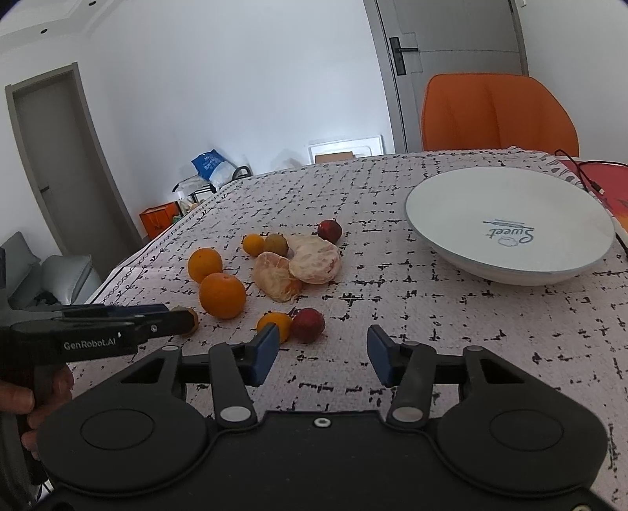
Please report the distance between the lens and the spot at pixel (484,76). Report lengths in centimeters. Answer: 62.5 cm.
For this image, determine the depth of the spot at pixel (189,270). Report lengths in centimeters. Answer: 28.7 cm.
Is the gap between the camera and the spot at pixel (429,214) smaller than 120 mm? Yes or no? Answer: No.
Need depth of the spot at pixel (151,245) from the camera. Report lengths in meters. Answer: 0.438 m.
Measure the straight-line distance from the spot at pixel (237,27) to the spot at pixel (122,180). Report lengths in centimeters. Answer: 182.1 cm.
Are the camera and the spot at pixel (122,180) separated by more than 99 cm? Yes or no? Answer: Yes.
